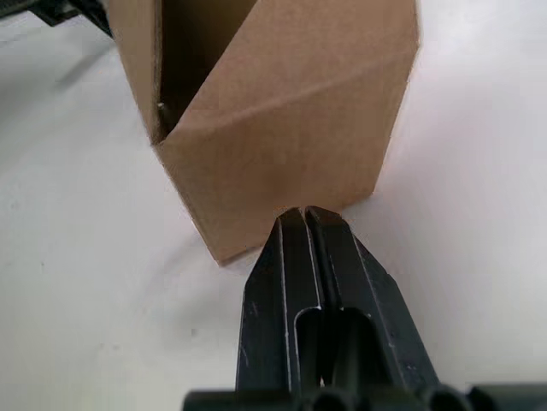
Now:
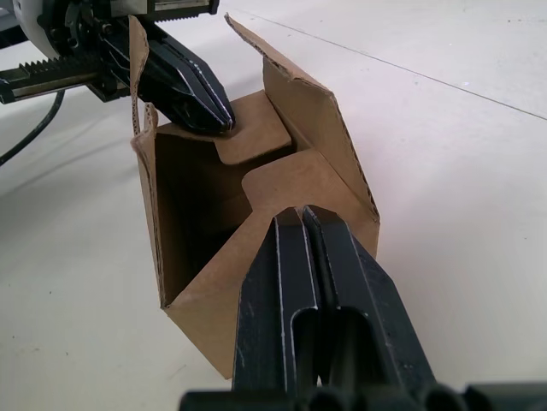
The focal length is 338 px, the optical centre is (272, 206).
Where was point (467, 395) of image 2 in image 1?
on the gripper
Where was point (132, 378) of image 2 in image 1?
[122, 303]
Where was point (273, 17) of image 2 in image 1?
out of view
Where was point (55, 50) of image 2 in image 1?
out of view
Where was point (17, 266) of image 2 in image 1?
out of view
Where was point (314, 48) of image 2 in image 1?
out of view
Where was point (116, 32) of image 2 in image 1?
out of view
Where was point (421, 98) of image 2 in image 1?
out of view
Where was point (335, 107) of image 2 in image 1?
out of view
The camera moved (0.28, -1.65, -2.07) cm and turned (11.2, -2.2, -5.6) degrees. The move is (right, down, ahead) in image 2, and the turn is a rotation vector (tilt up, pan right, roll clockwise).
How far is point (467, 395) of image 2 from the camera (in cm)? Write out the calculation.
Match in image 1: it moves with the camera, so can't triangulate
Depth ≈ 4.8 cm
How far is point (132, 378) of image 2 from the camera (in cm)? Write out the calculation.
Match in image 1: (122, 303)
Lens distortion: small
Corrected for the turn = (122, 303) rotated by (-11.2, 2.2, 5.6) degrees = (114, 361)
Parallax in x = 114 - 132 = -18 px
Pixels from centre = 114 - 272 = -158 px
Depth = (focal length · move right - pixels from centre · move ahead) / parallax = (338 · 0.28 - (-158) · (-2.07)) / (-18) = (94.64 - 327.06) / (-18) = -232.42 / (-18) = 12.9 cm
